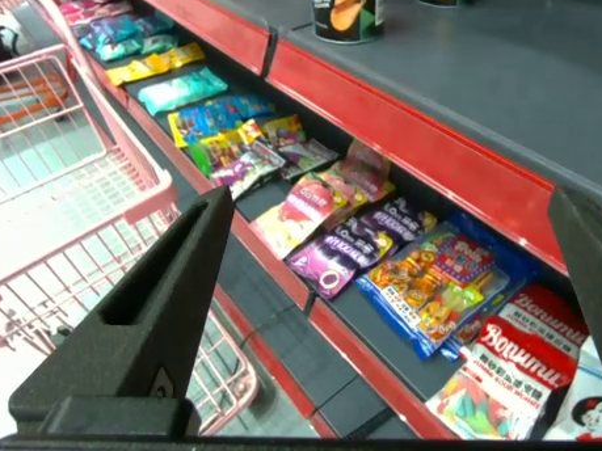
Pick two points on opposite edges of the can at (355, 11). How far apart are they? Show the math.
Physical size ≈ 5.9 cm
Opposite edges: (312, 11), (382, 11)
Size in pixels = 382 - 312 = 70 px
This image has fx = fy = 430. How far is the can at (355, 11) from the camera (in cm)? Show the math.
Distance = focal length * physical size / size in pixels = 430 * 5.9 / 70 = 36.2 cm
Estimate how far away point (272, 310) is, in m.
1.16
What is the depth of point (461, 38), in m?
0.39
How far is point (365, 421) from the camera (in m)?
0.96
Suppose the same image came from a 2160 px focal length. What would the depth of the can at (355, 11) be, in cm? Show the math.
Distance = focal length * physical size / size in pixels = 2160 * 5.9 / 70 = 182.1 cm
